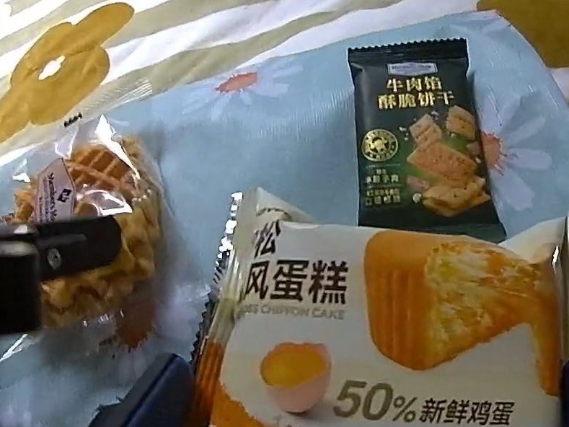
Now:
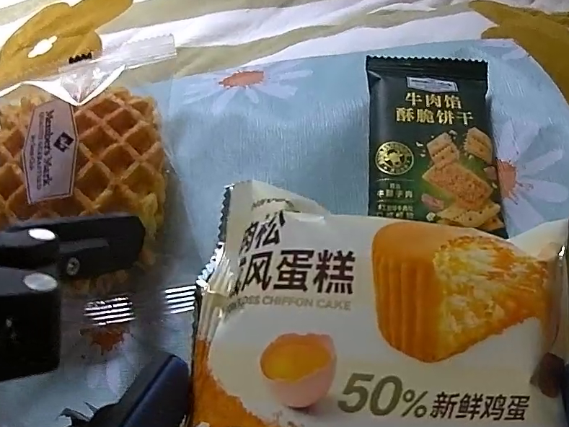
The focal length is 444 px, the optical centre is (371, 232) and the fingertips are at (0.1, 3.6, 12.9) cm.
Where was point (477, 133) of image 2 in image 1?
[458, 111]
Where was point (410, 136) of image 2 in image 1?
[393, 122]
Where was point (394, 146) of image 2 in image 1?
[379, 133]
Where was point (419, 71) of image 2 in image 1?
[399, 57]
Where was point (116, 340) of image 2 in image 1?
[141, 338]
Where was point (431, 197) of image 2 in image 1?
[417, 178]
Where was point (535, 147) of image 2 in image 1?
[517, 117]
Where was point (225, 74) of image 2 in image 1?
[222, 79]
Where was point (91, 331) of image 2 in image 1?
[119, 334]
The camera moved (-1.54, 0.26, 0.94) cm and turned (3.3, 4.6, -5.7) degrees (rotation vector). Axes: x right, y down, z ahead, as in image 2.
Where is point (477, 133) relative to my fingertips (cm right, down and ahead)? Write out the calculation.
In image 1: (458, 111)
Lens distortion: small
With the camera's turn undone = (458, 111) rotated by (-3.3, -4.6, 5.7) degrees = (431, 147)
Disparity in x = 431 − 477 = -46 px
Pixels from centre = 431 − 371 = 60 px
Depth = (focal length × move right − pixels from centre × move ahead) ÷ disparity = (444 × (-1.54) − 60 × 0.94) ÷ (-46) = (-683.76 − 56.4) ÷ (-46) = -740.16 ÷ (-46) = 16.1 cm
Right of the camera ≈ 4.0 cm
Down from the camera ≈ -3.7 cm
From the fingertips = (right, down, depth) − fingertips = (4.0, -3.7, 16.1) − (0.1, 3.6, 12.9) = (3.9, -7.3, 3.2) cm
Between the fingers? no
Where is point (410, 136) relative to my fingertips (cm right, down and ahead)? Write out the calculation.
In image 1: (393, 122)
Lens distortion: small
With the camera's turn undone = (393, 122) rotated by (-3.3, -4.6, 5.7) degrees = (367, 150)
Disparity in x = 367 − 410 = -43 px
Pixels from centre = 367 − 371 = -4 px
Depth = (focal length × move right − pixels from centre × move ahead) ÷ disparity = (444 × (-1.54) − (-4) × 0.94) ÷ (-43) = (-683.76 − (-3.76)) ÷ (-43) = -680 ÷ (-43) = 15.8 cm
Right of the camera = (x − centre x) × depth ÷ focal length = (410 − 371) × 15.8 ÷ 444 = 1.4 cm
Down from the camera = (y − centre y) × depth ÷ focal length = (136 − 232) × 15.8 ÷ 444 = -3.4 cm
From the fingertips = (right, down, depth) − fingertips = (1.4, -3.4, 15.8) − (0.1, 3.6, 12.9) = (1.3, -7.0, 2.9) cm
Between the fingers? no
